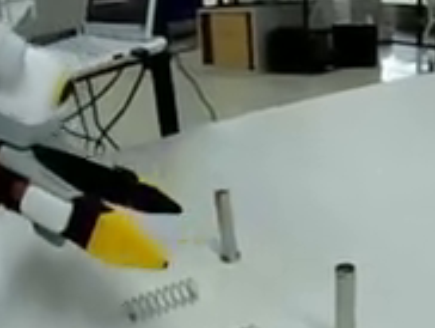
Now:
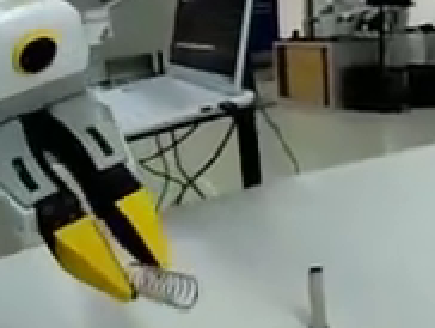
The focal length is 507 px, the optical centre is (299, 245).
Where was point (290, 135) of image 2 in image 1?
[210, 90]
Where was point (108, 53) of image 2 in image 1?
[34, 32]
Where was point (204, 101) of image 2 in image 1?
[116, 50]
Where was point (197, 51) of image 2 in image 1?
[111, 5]
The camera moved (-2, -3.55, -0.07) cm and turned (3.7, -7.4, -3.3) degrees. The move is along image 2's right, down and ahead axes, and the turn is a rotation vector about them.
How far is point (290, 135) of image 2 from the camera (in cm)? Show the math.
In image 1: (210, 90)
Lens distortion: too large to triangulate
Depth by eye ≈ 419.5 cm
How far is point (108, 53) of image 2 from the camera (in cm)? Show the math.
In image 1: (34, 32)
Lens distortion: too large to triangulate
Depth by eye ≈ 524.1 cm
